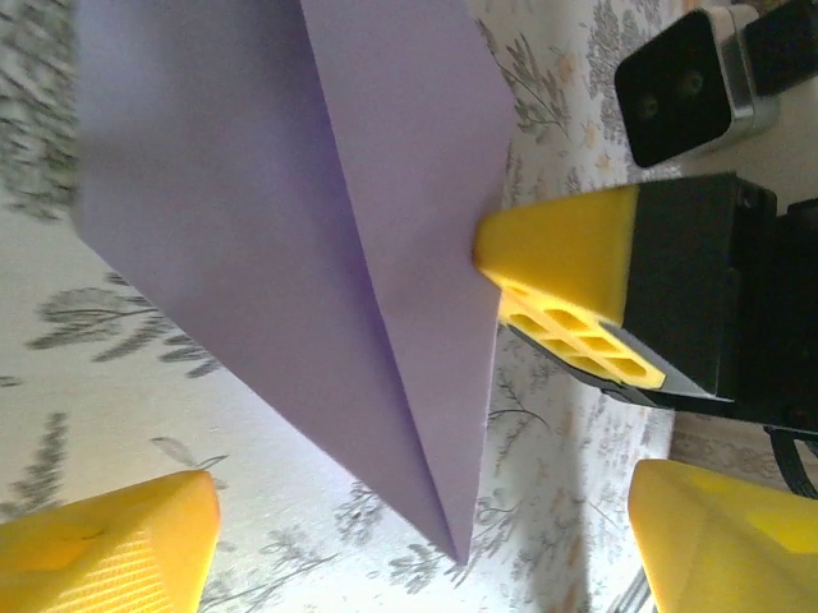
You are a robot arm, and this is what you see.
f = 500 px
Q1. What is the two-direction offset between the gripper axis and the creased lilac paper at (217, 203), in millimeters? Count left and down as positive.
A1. [43, -46]

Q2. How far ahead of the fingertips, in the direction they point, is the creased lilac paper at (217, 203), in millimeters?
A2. 34

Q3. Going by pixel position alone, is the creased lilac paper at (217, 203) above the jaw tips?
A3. yes

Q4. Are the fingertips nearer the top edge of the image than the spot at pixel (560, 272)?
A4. no

